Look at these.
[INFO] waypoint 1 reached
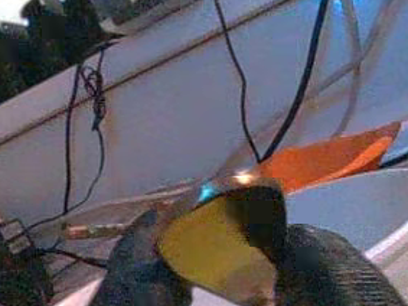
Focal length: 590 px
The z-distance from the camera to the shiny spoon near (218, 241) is 9.0 cm.
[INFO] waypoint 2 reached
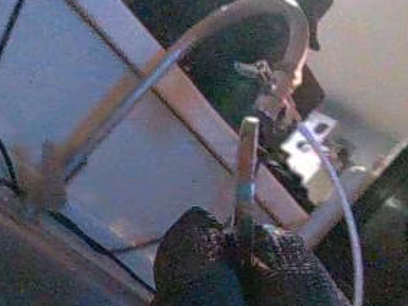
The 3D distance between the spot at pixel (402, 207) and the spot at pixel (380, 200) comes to 3.1 cm.
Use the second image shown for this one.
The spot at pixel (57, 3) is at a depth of 58.1 cm.
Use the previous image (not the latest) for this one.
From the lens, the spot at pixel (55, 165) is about 67.6 cm away.
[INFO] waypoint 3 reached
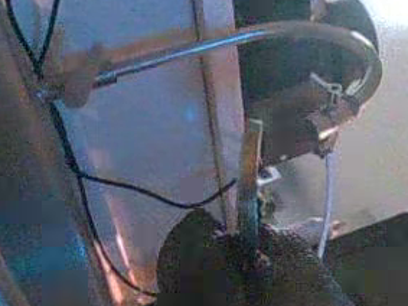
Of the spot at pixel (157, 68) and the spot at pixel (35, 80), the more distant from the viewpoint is the spot at pixel (157, 68).
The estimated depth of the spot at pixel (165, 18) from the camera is 62.6 cm.
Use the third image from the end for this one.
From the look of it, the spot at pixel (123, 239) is 9.4 cm from the camera.
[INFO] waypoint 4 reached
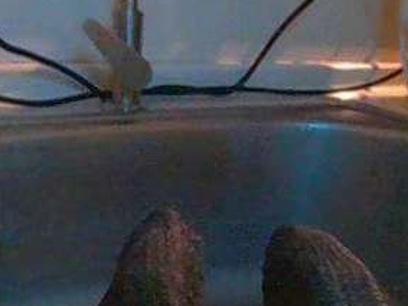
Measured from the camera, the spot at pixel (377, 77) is 72.9 cm away.
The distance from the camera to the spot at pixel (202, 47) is 60.6 cm.
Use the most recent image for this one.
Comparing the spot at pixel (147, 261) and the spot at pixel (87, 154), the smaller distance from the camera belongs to the spot at pixel (147, 261).
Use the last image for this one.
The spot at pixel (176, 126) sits 51.0 cm from the camera.
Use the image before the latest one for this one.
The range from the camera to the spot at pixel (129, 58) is 63.4 cm.
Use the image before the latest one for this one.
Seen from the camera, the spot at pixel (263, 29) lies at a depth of 61.1 cm.
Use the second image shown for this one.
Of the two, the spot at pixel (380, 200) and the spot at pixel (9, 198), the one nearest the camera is the spot at pixel (9, 198).
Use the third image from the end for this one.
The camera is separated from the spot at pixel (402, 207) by 73.4 cm.
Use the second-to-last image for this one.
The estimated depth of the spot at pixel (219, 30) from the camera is 63.6 cm.
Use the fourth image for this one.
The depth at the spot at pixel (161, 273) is 7.8 cm.
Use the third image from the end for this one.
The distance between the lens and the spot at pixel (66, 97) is 61.9 cm.
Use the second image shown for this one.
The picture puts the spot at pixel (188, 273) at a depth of 7.6 cm.
